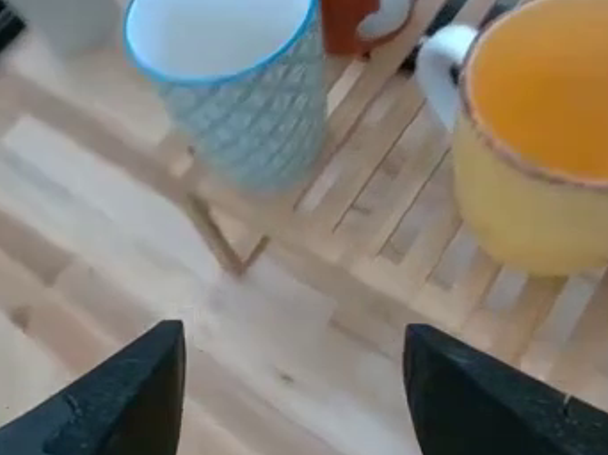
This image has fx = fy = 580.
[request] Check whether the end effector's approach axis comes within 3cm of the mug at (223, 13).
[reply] no
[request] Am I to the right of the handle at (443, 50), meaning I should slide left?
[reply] no
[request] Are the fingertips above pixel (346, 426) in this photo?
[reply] yes
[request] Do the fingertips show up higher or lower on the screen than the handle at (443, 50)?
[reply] lower
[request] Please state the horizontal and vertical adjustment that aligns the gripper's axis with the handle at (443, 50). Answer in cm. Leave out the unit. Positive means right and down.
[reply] 7.4, -4.9
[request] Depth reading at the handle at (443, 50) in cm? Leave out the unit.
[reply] 24.3
